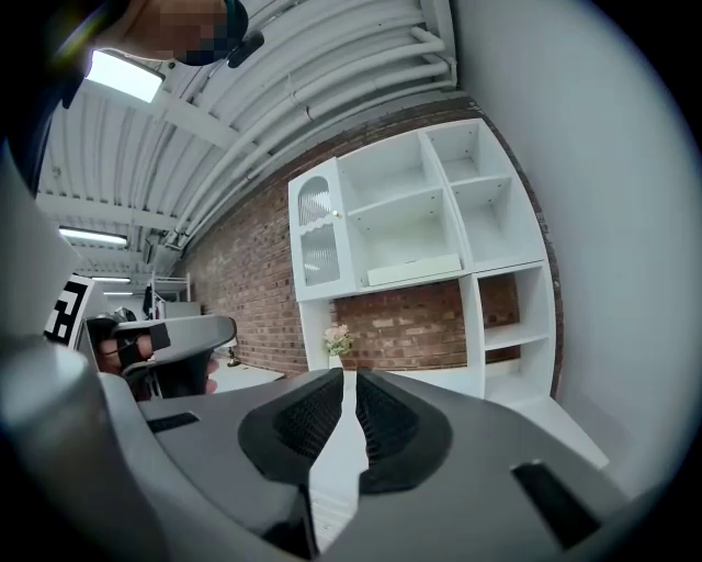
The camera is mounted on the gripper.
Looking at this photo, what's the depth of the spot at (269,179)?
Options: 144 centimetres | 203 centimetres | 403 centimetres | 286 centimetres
144 centimetres
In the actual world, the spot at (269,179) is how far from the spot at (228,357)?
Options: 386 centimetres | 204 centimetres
204 centimetres
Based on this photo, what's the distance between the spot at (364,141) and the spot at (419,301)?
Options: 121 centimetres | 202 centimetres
121 centimetres
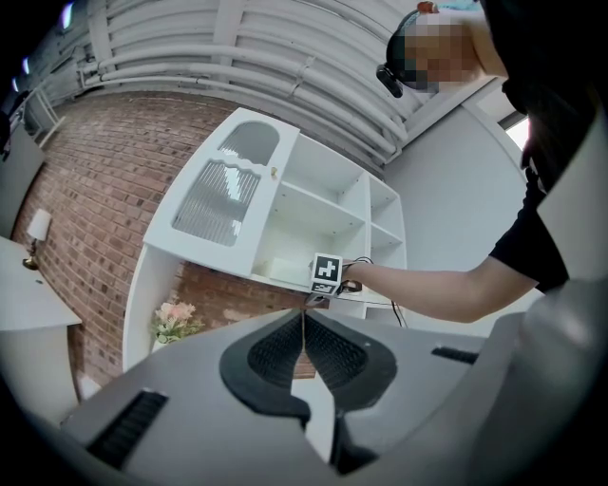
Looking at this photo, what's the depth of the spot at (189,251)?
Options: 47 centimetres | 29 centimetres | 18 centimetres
29 centimetres
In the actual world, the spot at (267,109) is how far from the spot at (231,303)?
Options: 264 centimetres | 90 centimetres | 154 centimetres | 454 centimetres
154 centimetres
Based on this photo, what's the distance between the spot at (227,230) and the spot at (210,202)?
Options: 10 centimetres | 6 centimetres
10 centimetres
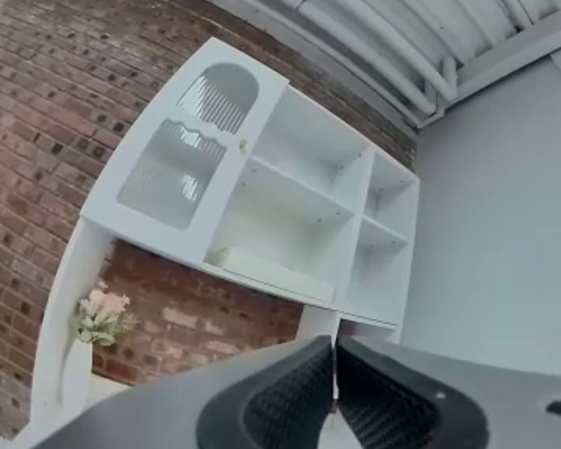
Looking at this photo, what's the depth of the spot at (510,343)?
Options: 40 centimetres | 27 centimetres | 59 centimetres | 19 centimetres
59 centimetres
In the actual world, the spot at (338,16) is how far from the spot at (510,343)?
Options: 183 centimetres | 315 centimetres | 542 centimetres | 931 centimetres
183 centimetres
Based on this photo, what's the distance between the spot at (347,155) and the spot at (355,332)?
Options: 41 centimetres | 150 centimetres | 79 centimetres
79 centimetres
